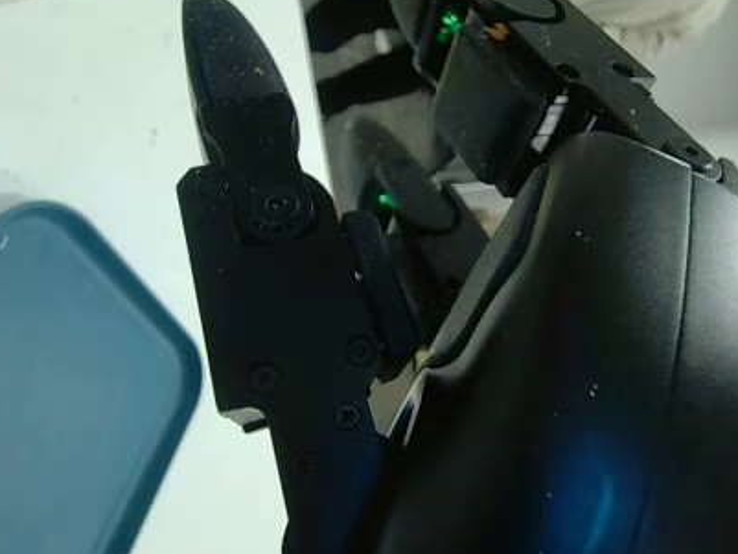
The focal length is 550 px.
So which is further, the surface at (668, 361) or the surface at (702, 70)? The surface at (702, 70).
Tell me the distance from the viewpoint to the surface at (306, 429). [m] 0.073 meters.
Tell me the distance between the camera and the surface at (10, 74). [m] 0.258 meters.
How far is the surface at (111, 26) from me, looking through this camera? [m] 0.314 meters.
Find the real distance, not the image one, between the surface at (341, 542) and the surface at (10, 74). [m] 0.277 meters.
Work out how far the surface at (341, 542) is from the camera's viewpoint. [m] 0.069 meters.
